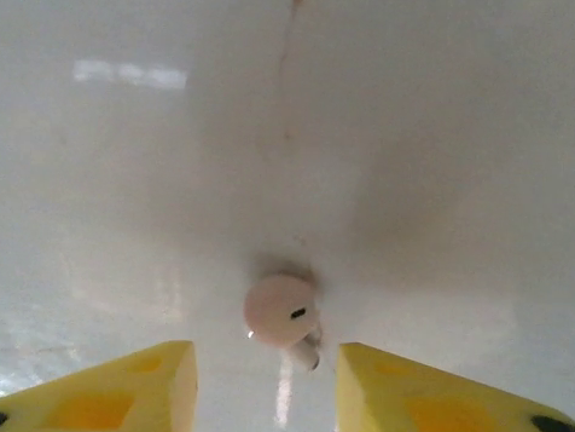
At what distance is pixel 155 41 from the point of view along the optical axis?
0.241ft

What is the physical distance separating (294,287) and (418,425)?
0.040 metres

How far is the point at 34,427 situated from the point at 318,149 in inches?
2.32

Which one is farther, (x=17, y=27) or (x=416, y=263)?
(x=416, y=263)

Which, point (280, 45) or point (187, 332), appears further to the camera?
point (187, 332)

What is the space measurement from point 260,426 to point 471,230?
0.103 metres

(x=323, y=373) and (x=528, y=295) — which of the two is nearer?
(x=528, y=295)

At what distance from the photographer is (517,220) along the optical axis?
0.088 meters

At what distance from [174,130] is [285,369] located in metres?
0.077

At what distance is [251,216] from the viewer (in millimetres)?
96

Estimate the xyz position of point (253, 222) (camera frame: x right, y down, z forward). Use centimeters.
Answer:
(-0.7, 0.1, 9.7)

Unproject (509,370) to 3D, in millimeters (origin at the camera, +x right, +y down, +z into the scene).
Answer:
(53, 37, 118)

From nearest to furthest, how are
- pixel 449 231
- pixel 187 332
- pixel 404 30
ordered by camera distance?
pixel 404 30
pixel 449 231
pixel 187 332

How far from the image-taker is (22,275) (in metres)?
0.121

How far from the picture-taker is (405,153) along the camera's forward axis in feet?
0.267

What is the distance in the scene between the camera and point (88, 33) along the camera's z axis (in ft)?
0.242

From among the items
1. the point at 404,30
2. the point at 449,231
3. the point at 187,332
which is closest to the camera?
the point at 404,30

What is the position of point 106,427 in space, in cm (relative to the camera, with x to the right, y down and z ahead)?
(-2.8, 3.2, 7.2)

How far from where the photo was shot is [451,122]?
7.6 cm

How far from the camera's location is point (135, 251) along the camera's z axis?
4.24 inches

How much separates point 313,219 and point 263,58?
3.4 centimetres

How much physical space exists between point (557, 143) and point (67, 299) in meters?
0.118

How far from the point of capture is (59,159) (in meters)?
0.092
